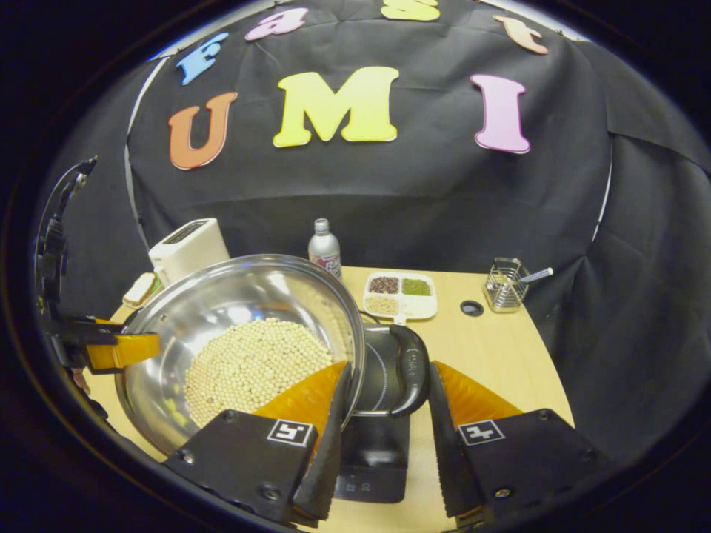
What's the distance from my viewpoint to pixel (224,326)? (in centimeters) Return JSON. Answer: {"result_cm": 25.3}
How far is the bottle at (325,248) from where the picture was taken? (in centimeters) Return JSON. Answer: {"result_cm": 47.0}
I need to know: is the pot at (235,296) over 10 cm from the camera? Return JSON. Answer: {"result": true}
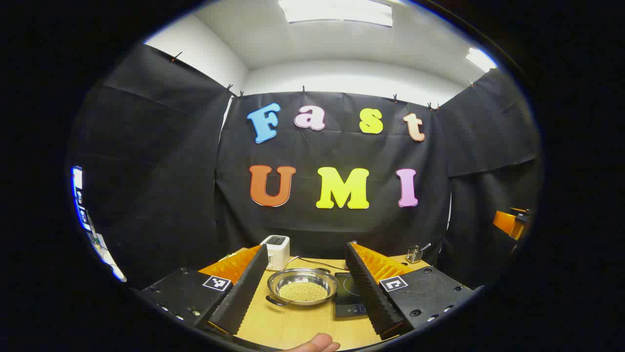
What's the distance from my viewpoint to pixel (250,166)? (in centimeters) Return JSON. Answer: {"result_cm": 96.8}
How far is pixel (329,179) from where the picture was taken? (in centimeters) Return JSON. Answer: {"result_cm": 96.1}
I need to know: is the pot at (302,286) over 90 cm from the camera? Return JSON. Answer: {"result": false}
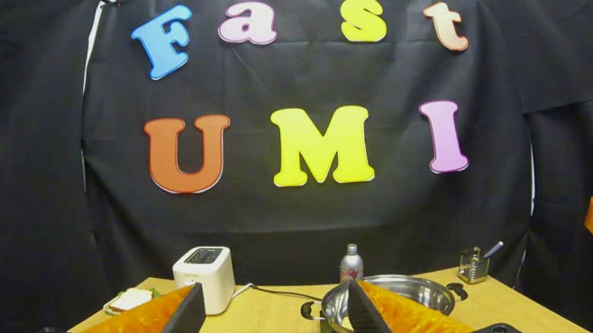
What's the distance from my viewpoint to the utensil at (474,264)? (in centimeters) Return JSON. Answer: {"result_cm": 64.3}
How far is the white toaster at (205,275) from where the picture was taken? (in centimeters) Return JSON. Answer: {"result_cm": 60.6}
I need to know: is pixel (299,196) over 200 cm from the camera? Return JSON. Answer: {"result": false}
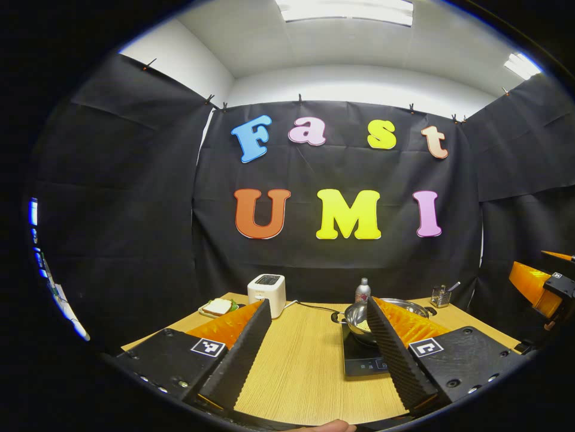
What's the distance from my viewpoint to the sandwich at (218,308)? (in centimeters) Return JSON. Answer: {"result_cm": 64.4}
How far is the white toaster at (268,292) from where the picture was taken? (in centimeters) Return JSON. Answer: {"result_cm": 64.4}
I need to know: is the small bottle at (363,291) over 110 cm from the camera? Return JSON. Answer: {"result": false}
